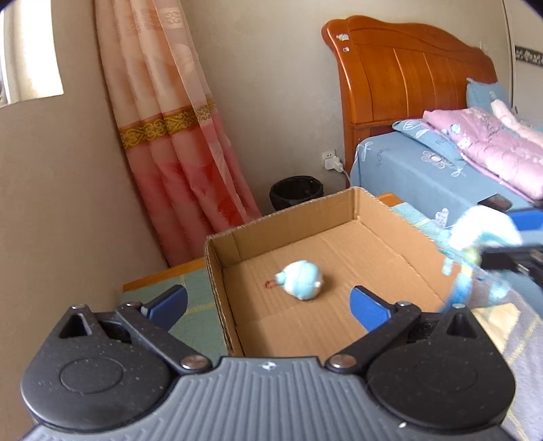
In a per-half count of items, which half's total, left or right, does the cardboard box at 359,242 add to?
right

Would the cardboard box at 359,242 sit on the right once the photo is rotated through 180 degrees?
no

